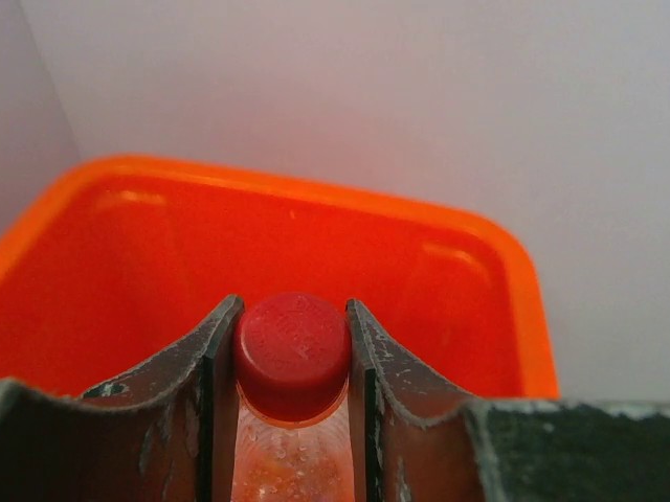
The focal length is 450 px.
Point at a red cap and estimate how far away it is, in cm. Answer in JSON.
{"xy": [292, 335], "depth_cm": 11.4}
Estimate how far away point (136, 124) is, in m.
0.414
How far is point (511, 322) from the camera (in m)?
0.242
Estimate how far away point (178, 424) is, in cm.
6.9
